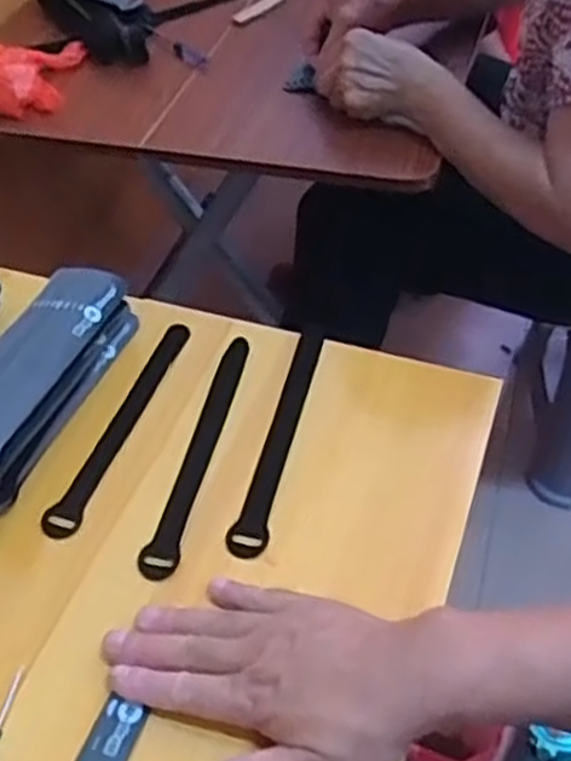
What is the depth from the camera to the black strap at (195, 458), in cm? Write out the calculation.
Edge pixels: (247, 346), (149, 580)
Physical span parallel to the image plane ≈ 17.9 cm
Apparent span = √((247 − 149)² + (580 − 346)²) = 254 px
Focal length ≈ 850 px
Depth = focal length × physical span ÷ apparent span = 850 × 17.9 ÷ 254 = 59.9 cm
